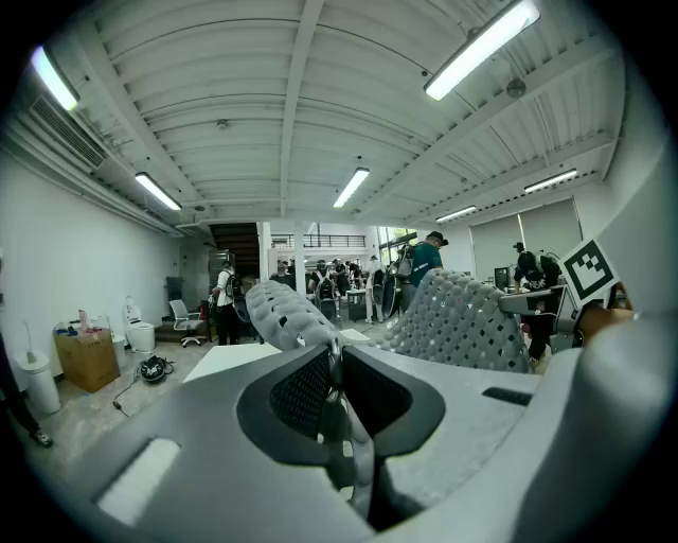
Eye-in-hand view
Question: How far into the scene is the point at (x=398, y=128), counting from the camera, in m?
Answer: 1.439 metres

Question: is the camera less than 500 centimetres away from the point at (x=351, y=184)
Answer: yes

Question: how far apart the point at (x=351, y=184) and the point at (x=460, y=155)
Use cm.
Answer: 176.7 centimetres

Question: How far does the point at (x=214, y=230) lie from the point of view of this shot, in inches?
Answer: 131.3 inches

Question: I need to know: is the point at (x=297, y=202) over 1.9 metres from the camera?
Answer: yes

